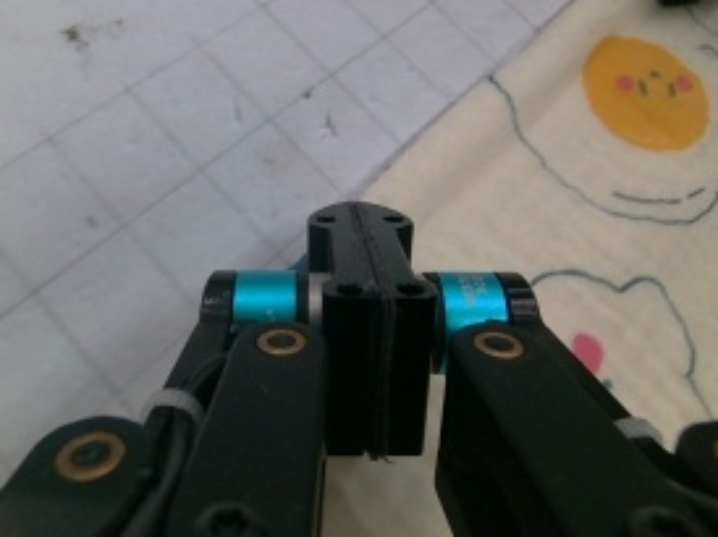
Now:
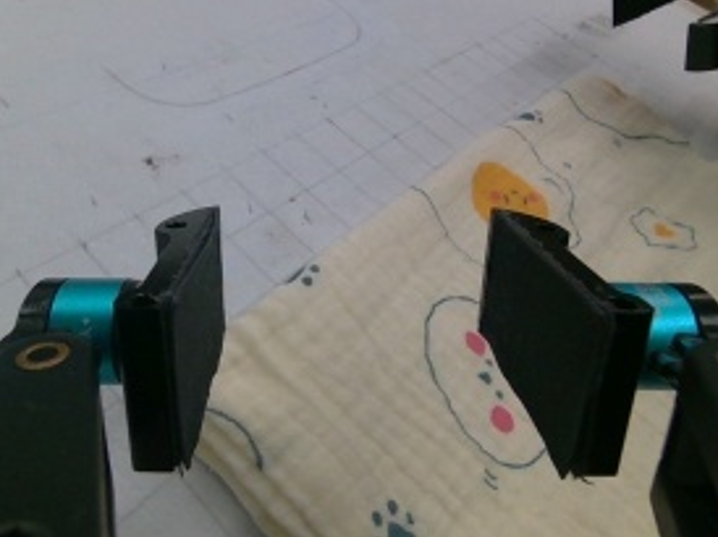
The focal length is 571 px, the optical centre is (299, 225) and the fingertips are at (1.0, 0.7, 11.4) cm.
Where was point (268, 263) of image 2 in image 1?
[266, 213]
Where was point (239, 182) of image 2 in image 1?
[223, 65]
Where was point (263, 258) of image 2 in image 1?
[257, 204]
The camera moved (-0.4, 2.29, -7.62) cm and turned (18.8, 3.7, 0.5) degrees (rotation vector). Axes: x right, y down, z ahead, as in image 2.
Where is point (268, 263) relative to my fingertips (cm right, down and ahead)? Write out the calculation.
Same point in image 1: (266, 213)
Lens distortion: small
Corrected for the turn = (266, 213) rotated by (-18.8, -3.7, -0.5) degrees = (227, 407)
Disparity in y = 407 − 263 = 144 px
Pixels from centre = 407 − 225 = 182 px
Depth = (focal length × move down − pixels from centre × move ahead) / disparity = (571 × 2.29 − 182 × (-7.62)) / 144 = (1307.59 − (-1386.84)) / 144 = 2694.43 / 144 = 18.7 cm
Right of the camera = (x − centre x) × depth / focal length = (268 − 299) × 18.7 / 571 = -1.0 cm
Down from the camera = (y − centre y) × depth / focal length = (263 − 225) × 18.7 / 571 = 1.2 cm
From the fingertips = (right, down, depth) − fingertips = (-1.0, 1.2, 18.7) − (1.0, 0.7, 11.4) = (-2.0, 0.5, 7.3) cm
Would closing now pinch that exact spot? no
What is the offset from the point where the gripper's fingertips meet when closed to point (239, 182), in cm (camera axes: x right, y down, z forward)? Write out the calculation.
Same point in image 1: (223, 65)
Lens distortion: small
Corrected for the turn = (223, 65) rotated by (-18.8, -3.7, -0.5) degrees = (188, 257)
Disparity in y = 257 − 182 = 75 px
Pixels from centre = 257 − 225 = 32 px
Depth = (focal length × move down − pixels from centre × move ahead) / disparity = (571 × 2.29 − 32 × (-7.62)) / 75 = (1307.59 − (-243.84)) / 75 = 1551.43 / 75 = 20.7 cm
Right of the camera = (x − centre x) × depth / focal length = (239 − 299) × 20.7 / 571 = -2.2 cm
Down from the camera = (y − centre y) × depth / focal length = (182 − 225) × 20.7 / 571 = -1.6 cm
From the fingertips = (right, down, depth) − fingertips = (-2.2, -1.6, 20.7) − (1.0, 0.7, 11.4) = (-3.2, -2.3, 9.3) cm
Would closing now pinch that exact spot? no
